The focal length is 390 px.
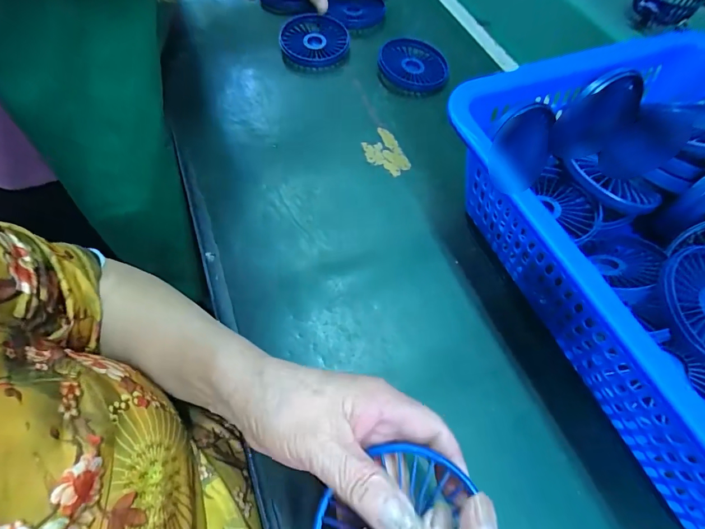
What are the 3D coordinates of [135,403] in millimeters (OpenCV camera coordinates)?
(-124, 80, 221)

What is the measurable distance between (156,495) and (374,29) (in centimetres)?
58.0

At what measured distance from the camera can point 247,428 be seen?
205 mm

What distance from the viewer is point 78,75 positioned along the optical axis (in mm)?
375

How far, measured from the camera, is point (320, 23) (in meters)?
0.523

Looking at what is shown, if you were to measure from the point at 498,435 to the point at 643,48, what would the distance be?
0.359 m

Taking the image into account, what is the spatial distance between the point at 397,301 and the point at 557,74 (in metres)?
0.235

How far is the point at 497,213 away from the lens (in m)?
0.318

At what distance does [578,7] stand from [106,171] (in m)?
1.412

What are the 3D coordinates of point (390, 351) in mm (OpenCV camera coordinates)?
(31, 69, 309)

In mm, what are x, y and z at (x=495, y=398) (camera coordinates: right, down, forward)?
(108, 102, 293)

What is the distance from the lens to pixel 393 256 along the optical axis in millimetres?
358

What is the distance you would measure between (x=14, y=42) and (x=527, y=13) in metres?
1.410

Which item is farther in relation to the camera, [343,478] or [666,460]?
[666,460]

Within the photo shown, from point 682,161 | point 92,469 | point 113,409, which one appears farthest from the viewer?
point 682,161

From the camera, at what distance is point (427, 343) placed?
0.311 m

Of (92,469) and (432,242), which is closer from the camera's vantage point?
(92,469)

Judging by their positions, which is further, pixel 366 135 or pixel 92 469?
pixel 366 135

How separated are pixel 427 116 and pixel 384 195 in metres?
0.118

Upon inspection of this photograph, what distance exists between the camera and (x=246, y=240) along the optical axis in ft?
1.183

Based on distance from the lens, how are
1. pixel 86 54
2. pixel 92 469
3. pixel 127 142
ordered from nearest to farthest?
pixel 92 469, pixel 86 54, pixel 127 142

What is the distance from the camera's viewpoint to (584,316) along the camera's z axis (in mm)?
255

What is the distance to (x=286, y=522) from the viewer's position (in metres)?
0.255
